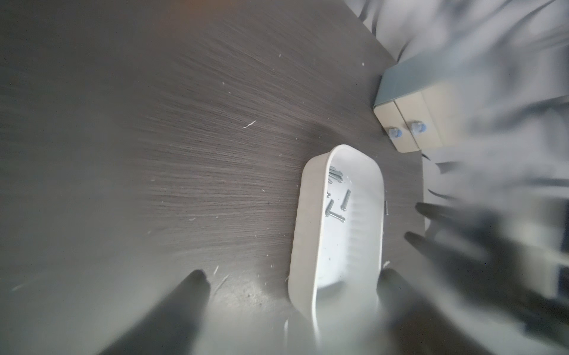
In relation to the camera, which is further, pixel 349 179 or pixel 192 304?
pixel 349 179

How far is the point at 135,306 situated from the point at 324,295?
26.5cm

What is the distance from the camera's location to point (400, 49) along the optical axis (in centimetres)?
61.0

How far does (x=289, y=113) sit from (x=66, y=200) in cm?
26.2

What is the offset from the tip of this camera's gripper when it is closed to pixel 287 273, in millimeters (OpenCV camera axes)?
(1, 86, 194)

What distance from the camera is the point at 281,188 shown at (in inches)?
11.58

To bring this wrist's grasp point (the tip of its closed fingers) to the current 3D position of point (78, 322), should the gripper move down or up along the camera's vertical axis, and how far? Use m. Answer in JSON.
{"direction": "down", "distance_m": 0.061}

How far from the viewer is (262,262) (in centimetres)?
26.5

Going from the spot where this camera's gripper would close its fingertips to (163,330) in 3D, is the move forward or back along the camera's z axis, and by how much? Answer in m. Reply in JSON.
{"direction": "back", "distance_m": 0.028}

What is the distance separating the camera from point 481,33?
1.811 ft

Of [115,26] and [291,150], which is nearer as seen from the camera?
[115,26]

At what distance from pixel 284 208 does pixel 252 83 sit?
0.566ft

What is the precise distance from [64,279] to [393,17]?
75.2cm

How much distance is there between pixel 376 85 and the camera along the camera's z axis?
0.502 metres

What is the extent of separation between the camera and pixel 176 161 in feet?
0.686

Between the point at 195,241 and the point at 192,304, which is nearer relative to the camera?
the point at 192,304

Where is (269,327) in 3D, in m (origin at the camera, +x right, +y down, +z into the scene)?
(-0.023, 0.192, 0.265)

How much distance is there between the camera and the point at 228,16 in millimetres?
258

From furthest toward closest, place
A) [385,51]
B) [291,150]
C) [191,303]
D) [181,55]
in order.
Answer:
[385,51], [291,150], [181,55], [191,303]

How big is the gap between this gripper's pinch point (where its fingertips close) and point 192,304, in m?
0.042

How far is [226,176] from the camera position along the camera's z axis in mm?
242

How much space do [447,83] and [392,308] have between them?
418 mm

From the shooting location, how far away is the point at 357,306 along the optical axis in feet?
1.054

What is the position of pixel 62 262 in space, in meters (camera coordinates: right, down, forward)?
(-0.175, 0.065, 0.154)

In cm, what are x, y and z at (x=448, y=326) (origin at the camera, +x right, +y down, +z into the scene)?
(5.1, 4.6, 6.3)

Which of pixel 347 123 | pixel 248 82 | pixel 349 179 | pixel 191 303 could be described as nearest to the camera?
pixel 191 303

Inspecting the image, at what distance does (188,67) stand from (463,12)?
698mm
